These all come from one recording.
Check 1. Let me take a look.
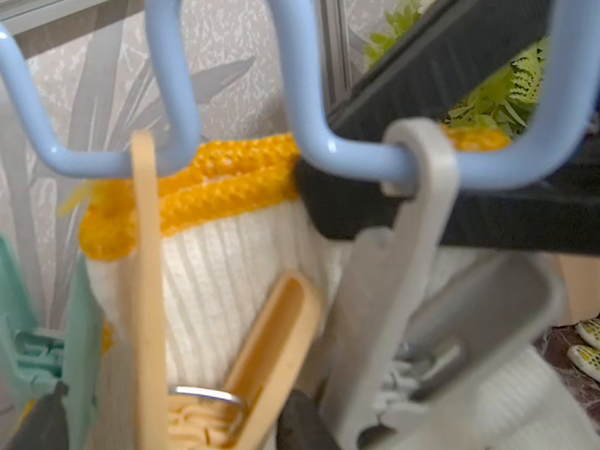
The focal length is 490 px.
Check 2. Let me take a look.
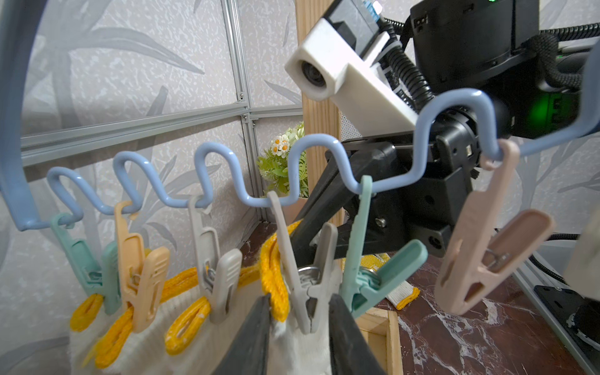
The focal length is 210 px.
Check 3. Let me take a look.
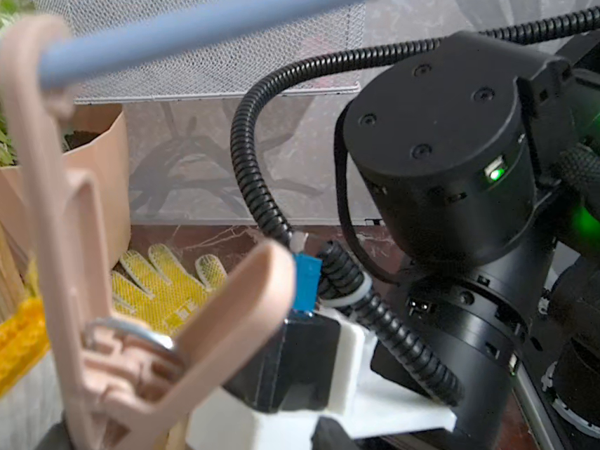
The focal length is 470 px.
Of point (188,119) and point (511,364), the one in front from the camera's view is point (511,364).
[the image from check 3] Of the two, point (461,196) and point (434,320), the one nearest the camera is point (461,196).
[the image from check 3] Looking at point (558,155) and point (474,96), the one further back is point (558,155).
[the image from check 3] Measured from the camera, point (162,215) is 671 mm away.
